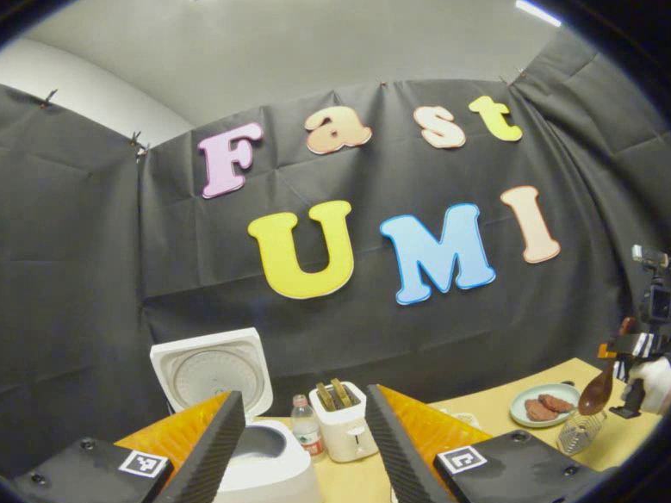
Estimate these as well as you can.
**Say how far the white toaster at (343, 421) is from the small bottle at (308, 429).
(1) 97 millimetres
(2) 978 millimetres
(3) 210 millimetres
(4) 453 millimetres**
1

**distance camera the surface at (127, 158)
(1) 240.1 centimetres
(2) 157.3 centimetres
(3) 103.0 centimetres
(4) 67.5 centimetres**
3

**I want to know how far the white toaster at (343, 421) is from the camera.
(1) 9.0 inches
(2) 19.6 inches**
2

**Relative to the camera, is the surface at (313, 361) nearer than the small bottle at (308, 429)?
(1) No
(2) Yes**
1

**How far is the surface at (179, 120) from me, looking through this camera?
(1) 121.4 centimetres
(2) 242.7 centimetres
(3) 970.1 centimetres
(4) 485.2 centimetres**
2

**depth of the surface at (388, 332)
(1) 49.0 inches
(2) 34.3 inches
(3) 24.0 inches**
2

